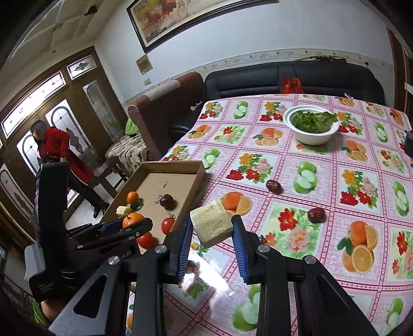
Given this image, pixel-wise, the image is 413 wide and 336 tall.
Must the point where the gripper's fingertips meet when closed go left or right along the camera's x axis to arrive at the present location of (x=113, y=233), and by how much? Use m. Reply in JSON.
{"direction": "left", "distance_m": 0.137}

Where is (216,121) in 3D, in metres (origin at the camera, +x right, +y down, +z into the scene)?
(0.020, -0.205, 0.555)

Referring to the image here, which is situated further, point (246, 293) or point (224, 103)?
point (224, 103)

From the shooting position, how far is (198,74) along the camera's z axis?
1685 millimetres

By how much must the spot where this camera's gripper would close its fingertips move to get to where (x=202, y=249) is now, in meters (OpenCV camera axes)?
(-0.016, 0.082, 0.120)

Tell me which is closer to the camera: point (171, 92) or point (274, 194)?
point (274, 194)

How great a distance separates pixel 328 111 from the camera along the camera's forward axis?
0.364 metres

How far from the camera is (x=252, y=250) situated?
0.075m

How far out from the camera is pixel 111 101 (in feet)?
8.421

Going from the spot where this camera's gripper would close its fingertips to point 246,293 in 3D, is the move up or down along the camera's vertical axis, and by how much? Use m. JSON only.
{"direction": "down", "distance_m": 0.122}

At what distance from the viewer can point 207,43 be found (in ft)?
4.466

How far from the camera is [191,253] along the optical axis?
0.248 metres

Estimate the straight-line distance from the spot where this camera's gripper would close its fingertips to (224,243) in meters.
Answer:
0.137

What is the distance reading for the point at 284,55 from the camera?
1.097 metres

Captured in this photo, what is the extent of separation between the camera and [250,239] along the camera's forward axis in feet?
0.286

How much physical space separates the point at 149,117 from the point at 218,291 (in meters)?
1.435

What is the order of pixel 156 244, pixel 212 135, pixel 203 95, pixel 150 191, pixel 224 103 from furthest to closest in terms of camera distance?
pixel 203 95 → pixel 224 103 → pixel 212 135 → pixel 150 191 → pixel 156 244

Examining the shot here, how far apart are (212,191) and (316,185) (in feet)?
0.718

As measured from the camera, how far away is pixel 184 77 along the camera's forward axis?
60.24 inches

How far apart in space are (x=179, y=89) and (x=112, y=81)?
7.442 ft

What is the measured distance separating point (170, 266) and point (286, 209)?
239 millimetres

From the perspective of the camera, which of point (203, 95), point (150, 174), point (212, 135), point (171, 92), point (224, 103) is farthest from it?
point (203, 95)

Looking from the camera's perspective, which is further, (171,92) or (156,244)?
(171,92)

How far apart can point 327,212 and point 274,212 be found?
97 mm

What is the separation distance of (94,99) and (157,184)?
323.9 centimetres

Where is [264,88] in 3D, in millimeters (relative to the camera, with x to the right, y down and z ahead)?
(499, -837, 1252)

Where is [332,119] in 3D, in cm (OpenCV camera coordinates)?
(30.0, -14.4, 28.8)
